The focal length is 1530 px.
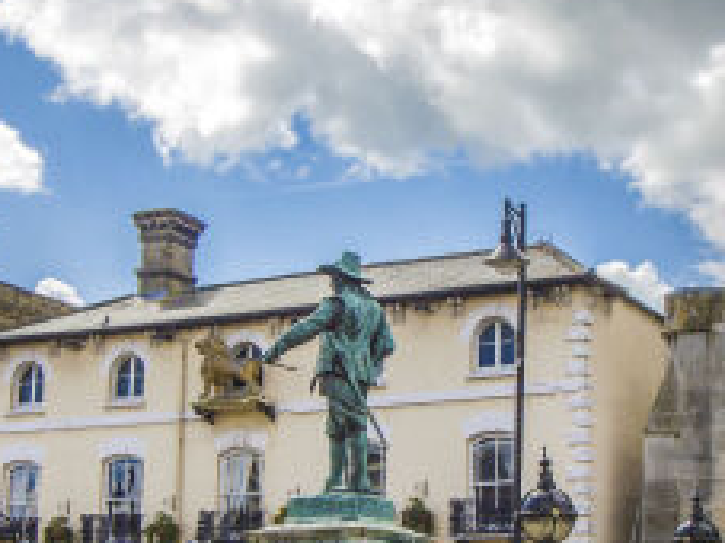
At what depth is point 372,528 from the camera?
44.1ft

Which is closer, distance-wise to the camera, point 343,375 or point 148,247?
point 343,375

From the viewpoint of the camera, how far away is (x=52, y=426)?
1423 inches

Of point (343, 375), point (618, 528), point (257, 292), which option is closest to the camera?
point (343, 375)

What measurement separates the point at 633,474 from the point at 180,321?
10803 mm

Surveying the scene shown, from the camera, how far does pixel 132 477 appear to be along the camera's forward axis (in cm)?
3495

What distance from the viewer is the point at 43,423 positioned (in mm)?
36316

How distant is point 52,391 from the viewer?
3646cm

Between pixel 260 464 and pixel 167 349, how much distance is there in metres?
3.69

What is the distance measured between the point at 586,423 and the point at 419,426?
3.71m

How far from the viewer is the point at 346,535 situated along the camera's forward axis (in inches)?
524

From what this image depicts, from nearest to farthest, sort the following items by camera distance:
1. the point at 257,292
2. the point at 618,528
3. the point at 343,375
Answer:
the point at 343,375 < the point at 618,528 < the point at 257,292

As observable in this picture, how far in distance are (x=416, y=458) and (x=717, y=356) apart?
6.83 meters

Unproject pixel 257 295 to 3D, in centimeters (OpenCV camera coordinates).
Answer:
(-248, 59, 3640)

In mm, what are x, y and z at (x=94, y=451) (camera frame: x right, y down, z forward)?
(-6176, 4185, 35447)

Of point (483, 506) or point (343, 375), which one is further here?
point (483, 506)

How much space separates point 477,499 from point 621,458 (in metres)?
3.18

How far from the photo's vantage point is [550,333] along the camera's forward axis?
3060cm

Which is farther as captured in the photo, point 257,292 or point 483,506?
point 257,292

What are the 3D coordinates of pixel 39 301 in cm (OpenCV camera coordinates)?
(-949, 94, 4576)

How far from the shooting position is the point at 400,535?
13.7 meters

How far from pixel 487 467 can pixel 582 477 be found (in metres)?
2.17

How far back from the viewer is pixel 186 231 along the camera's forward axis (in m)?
39.9
